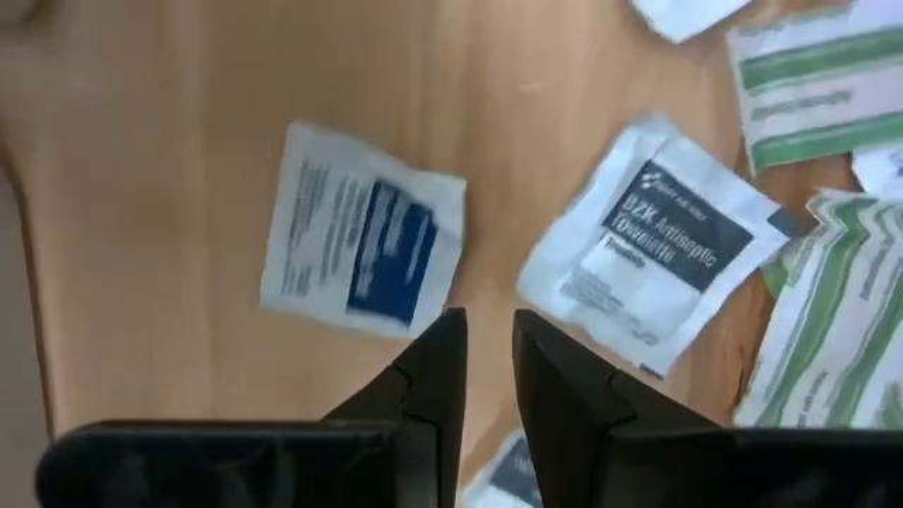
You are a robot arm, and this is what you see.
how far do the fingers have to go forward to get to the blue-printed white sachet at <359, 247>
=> 13 mm
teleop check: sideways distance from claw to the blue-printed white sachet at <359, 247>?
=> 34 mm to the left
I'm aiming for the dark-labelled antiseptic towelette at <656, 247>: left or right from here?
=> right
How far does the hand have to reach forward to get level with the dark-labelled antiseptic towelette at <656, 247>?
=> 17 mm
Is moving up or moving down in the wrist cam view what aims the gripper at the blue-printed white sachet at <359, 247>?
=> up
